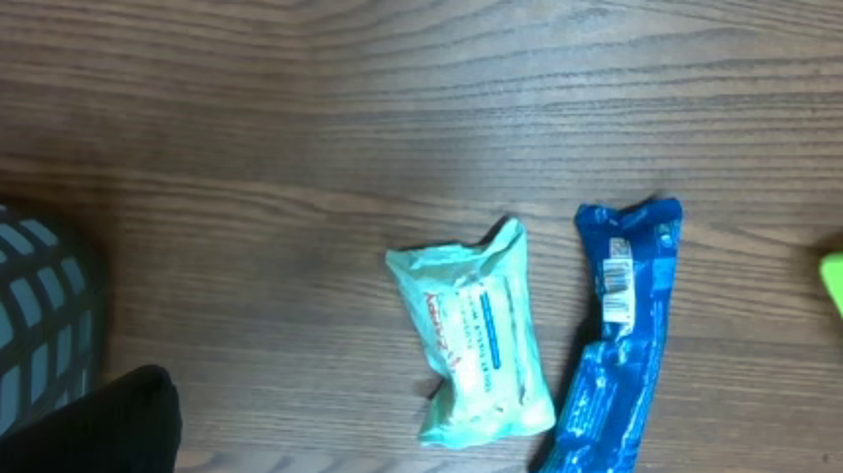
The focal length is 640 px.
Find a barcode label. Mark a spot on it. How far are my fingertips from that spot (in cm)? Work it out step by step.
Where the fingertips would meet: at (499, 404), depth ≈ 9.5 cm
Barcode label: at (618, 265), depth ≈ 35.5 cm
Ahead = object depth − fingertip depth = 35.5 − 9.5 = 26.0 cm
Right of the fingertips ≈ 6.3 cm
Down from the fingertips ≈ 1.5 cm
Distance = √(ahead² + right² + down²) = √(26.0² + 6.3² + 1.5²) = 26.8 cm
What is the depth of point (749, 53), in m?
0.383
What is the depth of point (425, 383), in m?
0.382
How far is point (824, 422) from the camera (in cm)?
42.4
